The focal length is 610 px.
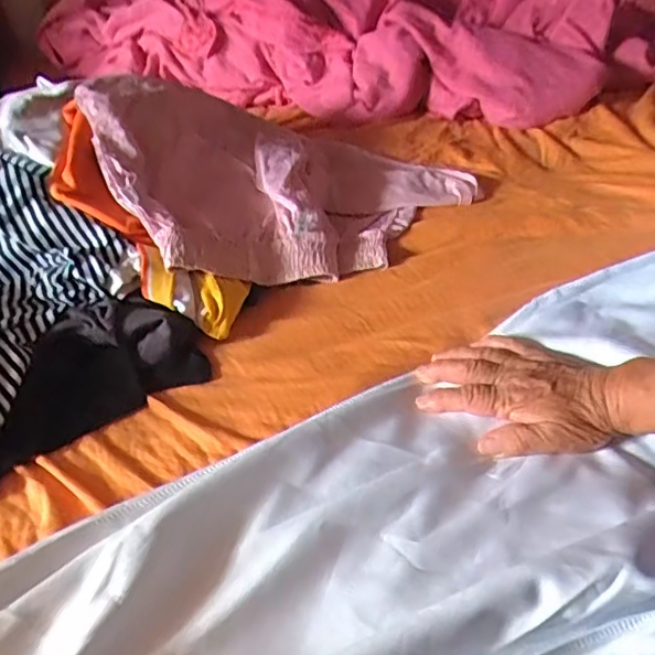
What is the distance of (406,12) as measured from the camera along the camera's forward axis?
91.9cm

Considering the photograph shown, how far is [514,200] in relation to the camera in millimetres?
716

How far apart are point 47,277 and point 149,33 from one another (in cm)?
66.7

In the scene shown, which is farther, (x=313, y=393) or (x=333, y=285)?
(x=333, y=285)

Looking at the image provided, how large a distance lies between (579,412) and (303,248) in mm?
304

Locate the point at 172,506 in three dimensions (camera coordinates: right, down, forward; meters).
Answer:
(-0.098, 0.113, 0.388)

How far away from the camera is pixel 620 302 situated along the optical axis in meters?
0.554

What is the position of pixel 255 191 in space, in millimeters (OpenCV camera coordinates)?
(-81, -153, 691)

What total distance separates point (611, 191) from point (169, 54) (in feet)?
2.364

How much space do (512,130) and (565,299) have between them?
416 mm

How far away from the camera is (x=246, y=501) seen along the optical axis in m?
0.406

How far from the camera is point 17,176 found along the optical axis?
59.0 centimetres

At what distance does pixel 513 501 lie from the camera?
0.409 m

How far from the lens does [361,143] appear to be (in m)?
0.848

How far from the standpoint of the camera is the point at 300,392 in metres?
0.503

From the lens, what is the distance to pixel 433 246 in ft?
2.172

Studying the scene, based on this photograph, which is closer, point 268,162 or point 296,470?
point 296,470

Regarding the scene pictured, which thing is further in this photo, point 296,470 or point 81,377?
point 81,377

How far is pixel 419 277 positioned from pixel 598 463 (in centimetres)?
25.3

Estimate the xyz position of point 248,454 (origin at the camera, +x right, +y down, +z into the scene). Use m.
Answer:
(-0.054, 0.088, 0.423)

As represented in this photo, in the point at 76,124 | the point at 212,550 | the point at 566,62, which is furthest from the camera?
the point at 566,62

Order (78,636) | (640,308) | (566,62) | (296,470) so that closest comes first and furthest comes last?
(78,636) → (296,470) → (640,308) → (566,62)

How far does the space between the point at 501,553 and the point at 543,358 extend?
17.1cm
